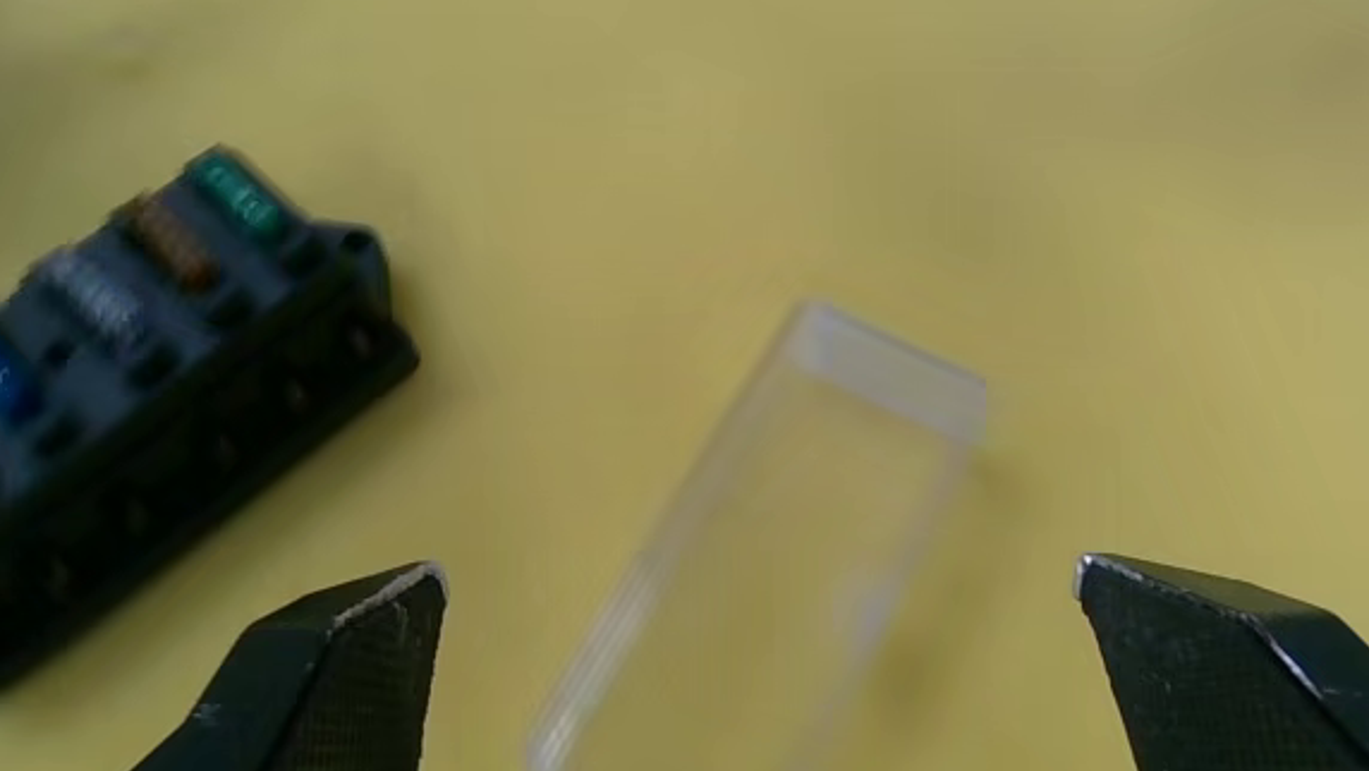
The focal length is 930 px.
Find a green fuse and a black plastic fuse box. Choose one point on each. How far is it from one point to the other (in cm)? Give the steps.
Green fuse: at (218, 175), depth ≈ 15.7 cm
Black plastic fuse box: at (101, 410), depth ≈ 14.0 cm
Gap in the image plane ≈ 4.3 cm
Depth gap = 15.7 - 14.0 = 1.7 cm
Distance = sqrt(gap in the image plane^2 + depth gap^2) = sqrt(4.3^2 + 1.7^2) = 4.6 cm
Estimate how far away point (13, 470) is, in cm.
13.6
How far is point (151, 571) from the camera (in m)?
0.153
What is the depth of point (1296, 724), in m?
0.067
